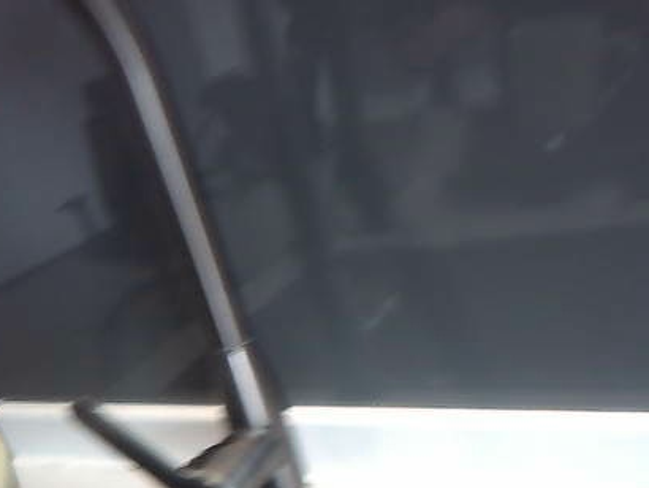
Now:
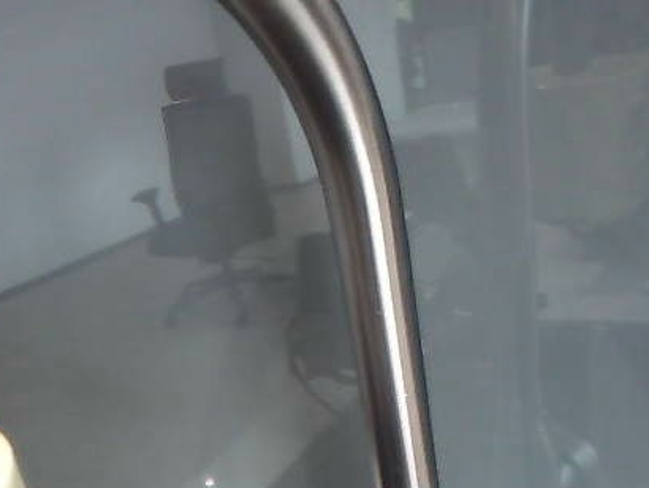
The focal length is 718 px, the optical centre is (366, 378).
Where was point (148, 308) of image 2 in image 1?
[41, 198]
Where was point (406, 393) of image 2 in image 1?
[195, 201]
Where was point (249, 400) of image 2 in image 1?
[122, 259]
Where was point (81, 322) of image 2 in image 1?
out of view
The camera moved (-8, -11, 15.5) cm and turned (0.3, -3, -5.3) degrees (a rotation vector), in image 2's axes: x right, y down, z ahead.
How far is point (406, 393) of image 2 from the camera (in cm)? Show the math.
Same point in image 1: (195, 201)
Lens distortion: small
Without the rotation = (195, 201) rotated by (-0.3, 3, 5.3) degrees = (251, 194)
Shift in y = 194 - 393 = -199 px
Pixels from centre = 194 - 378 = -184 px
Depth = (focal length * move down - pixels from centre * move ahead) / shift = (718 * (-11) - (-184) * 15.5) / (-199) = (-7898 - (-2852)) / (-199) = -5046 / (-199) = 25.4 cm
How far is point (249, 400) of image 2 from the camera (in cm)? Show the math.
Same point in image 1: (122, 259)
Lens distortion: small
Without the rotation = (122, 259) rotated by (-0.3, 3, 5.3) degrees = (175, 245)
Shift in y = 245 - 400 = -155 px
Pixels from centre = 245 - 378 = -133 px
Depth = (focal length * move down - pixels from centre * move ahead) / shift = (718 * (-11) - (-133) * 15.5) / (-155) = (-7898 - (-2061.5)) / (-155) = -5836.5 / (-155) = 37.7 cm
